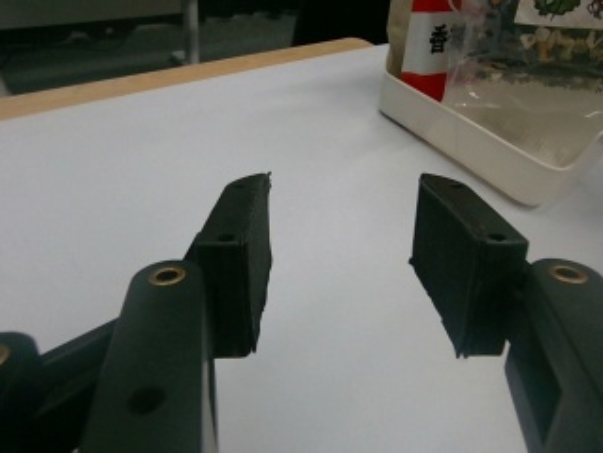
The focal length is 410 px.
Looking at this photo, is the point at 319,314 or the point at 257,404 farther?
the point at 319,314

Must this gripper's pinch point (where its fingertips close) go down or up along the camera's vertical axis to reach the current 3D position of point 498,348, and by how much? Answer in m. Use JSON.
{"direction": "down", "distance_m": 0.031}

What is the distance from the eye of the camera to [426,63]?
41.3cm

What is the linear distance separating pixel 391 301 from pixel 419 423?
82 millimetres

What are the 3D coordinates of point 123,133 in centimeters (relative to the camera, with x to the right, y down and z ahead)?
(-16.0, -8.4, 37.5)

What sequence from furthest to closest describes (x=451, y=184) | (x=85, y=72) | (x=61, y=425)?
(x=85, y=72), (x=451, y=184), (x=61, y=425)

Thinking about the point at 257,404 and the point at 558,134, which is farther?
the point at 558,134

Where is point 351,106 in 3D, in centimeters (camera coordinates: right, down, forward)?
(6.0, -14.2, 48.3)

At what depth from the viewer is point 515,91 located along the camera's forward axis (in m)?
0.401

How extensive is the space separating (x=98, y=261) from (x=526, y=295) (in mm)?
259

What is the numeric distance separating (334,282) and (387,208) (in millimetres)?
101

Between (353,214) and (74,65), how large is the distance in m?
1.892

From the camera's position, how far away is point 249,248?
0.083 m

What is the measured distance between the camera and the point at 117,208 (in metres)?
0.306

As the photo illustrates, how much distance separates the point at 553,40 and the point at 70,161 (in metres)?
0.425

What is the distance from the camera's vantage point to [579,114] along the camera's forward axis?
398mm

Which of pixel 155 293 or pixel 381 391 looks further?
pixel 381 391

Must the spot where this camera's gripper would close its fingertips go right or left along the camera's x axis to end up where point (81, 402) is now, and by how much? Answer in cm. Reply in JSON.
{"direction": "left", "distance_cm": 4.4}

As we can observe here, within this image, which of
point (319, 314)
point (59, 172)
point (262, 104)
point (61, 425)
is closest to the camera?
point (61, 425)

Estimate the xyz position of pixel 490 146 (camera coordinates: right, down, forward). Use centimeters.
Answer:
(17.7, -7.5, 37.4)

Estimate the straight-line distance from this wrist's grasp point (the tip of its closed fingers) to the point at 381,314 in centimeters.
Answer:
18.3

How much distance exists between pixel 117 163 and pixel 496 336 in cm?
33.2

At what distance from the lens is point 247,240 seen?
0.271ft

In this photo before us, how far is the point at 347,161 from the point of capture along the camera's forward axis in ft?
1.307

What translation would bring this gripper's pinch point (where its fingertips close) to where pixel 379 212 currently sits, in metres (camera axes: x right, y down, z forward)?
(0.058, -0.008, 0.243)

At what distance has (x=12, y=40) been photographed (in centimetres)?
179.1

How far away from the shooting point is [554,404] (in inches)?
2.55
